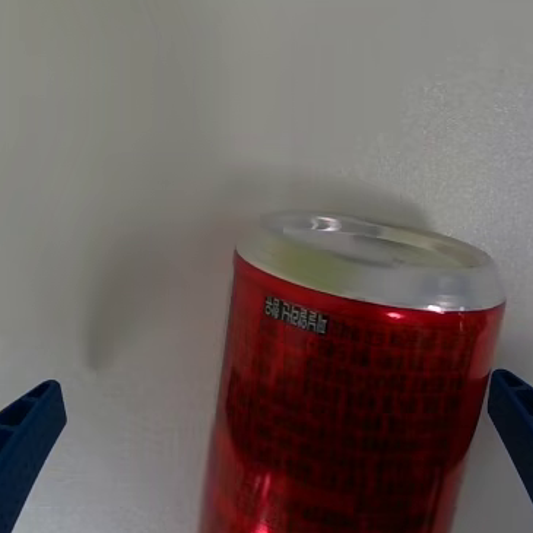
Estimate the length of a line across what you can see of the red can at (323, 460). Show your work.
True span ≈ 4.8 cm
Edges: (210, 445), (460, 479)
Span in the image = √((460 - 210)² + (479 - 445)²) = 252 px
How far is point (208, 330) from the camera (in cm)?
14.4
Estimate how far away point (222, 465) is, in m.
0.109
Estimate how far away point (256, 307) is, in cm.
10.0
